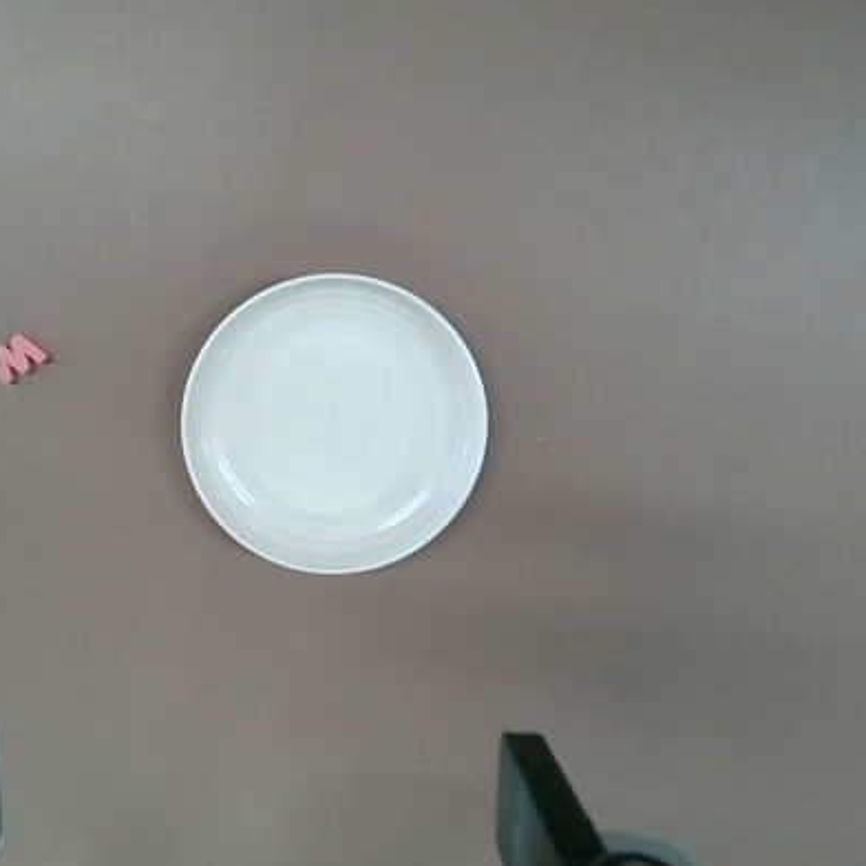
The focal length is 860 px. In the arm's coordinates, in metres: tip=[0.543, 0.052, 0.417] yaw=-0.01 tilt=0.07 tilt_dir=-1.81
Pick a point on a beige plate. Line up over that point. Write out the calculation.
Beige plate: at (336, 423)
Spot straight below the gripper: (300, 415)
Offset right in the image ≈ 0.024 m
Offset up in the image ≈ -0.005 m
Image right, in the arm's axes = (cos(yaw), sin(yaw)) = (cos(-0.01), sin(-0.01)) = (1.000, -0.010)
Image up, in the arm's axes = (-sin(yaw), cos(yaw)) = (0.010, 1.000)
Move = offset right × image right + offset up × image up = 0.024 × (1.000, -0.010) + (-0.005) × (0.010, 1.000) = (0.024, -0.005) m
Goal = tip + move = (0.543, 0.052) + (0.024, -0.005) = (0.567, 0.047) m
Distance to move = √(0.024² + (-0.005)²) = 0.025 m
Already lined up (within 0.02 m)? 0.025 ≥ 0.02, so no
